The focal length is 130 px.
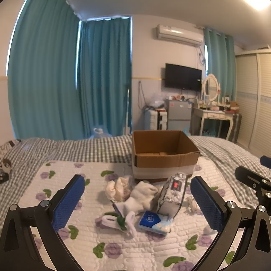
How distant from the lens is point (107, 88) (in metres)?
2.08

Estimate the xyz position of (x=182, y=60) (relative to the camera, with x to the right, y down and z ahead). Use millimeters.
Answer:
(823, -1338, 1907)

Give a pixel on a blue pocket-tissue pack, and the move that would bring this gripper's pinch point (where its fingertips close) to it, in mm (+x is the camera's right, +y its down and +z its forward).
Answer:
(154, 223), offset (42, 160, 113)

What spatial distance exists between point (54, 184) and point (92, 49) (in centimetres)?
225.3

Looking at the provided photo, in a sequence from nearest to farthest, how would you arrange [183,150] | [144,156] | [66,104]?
[144,156], [183,150], [66,104]

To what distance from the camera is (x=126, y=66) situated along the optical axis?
1993 mm

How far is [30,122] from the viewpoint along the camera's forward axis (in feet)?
2.81

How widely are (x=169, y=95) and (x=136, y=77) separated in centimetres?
64.6

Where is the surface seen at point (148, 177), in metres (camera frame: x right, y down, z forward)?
(0.041, 0.133, 0.390)

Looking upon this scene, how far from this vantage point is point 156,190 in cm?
32.6

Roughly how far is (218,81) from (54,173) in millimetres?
2753

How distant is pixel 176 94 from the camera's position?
2.11 meters

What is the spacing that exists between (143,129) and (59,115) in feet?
4.71

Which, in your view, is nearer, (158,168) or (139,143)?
(158,168)

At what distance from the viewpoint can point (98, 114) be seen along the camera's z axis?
7.239 ft

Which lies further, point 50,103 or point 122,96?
point 122,96

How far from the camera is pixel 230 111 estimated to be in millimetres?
1819

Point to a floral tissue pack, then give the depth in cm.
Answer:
[171,193], 26.7 cm

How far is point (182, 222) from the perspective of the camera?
26.0 centimetres
